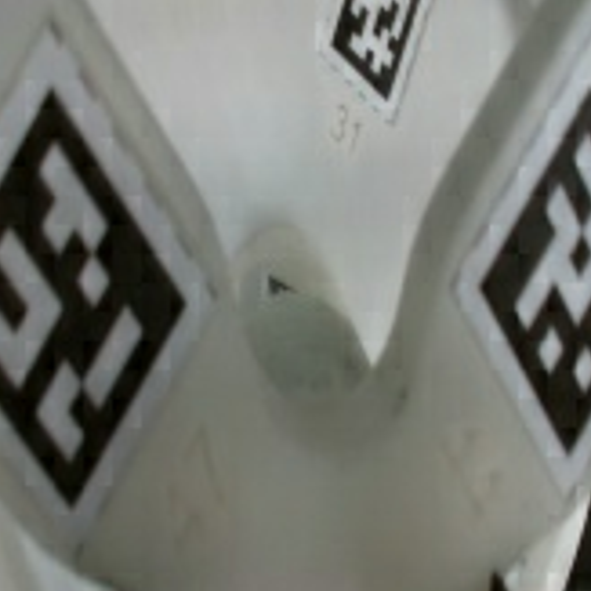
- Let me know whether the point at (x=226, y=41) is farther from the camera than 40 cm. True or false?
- false
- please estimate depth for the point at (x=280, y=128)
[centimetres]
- Roughly 17.4 cm from the viewpoint.
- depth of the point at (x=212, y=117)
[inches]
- 6.8 in or so.
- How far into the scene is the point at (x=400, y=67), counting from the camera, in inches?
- 6.9 in from the camera.
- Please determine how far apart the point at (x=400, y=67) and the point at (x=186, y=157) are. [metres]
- Around 0.066 m, point to point.
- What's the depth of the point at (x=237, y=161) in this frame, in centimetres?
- It's roughly 17.4 cm from the lens.
